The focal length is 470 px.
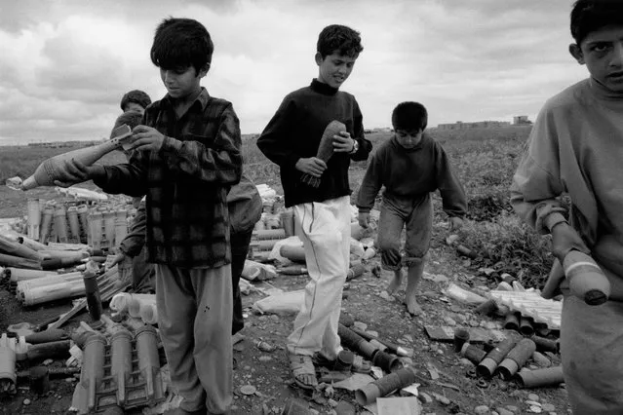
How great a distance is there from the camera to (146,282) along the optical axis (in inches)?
166

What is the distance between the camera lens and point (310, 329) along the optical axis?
3070 millimetres

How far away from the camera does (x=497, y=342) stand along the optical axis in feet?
13.8

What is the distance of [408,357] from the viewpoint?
375cm

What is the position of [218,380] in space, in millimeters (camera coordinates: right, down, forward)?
(-482, 900, 2436)

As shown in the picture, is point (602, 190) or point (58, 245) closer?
point (602, 190)

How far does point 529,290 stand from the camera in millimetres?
5133

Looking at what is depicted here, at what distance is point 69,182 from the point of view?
6.75 ft

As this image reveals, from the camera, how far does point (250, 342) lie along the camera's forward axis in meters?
3.67

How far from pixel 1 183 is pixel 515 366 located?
1682 cm

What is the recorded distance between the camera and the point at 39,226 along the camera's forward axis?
7.20 meters

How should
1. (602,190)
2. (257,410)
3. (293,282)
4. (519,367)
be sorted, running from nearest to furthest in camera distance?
1. (602,190)
2. (257,410)
3. (519,367)
4. (293,282)

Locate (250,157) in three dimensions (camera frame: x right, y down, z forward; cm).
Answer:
(-363, -297, 2766)

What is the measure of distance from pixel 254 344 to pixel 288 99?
188cm

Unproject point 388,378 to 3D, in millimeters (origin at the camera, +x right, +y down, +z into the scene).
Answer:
(522, 1159, 3170)

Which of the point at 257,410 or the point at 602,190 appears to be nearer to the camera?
the point at 602,190

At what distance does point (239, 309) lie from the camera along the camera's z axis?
3.46m

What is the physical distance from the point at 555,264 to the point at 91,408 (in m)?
2.60

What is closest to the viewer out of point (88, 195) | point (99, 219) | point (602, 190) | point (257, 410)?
point (602, 190)

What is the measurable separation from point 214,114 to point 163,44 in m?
0.40

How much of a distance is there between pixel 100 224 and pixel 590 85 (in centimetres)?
635

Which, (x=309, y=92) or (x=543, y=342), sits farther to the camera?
(x=543, y=342)

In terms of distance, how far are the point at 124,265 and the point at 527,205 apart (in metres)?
3.74
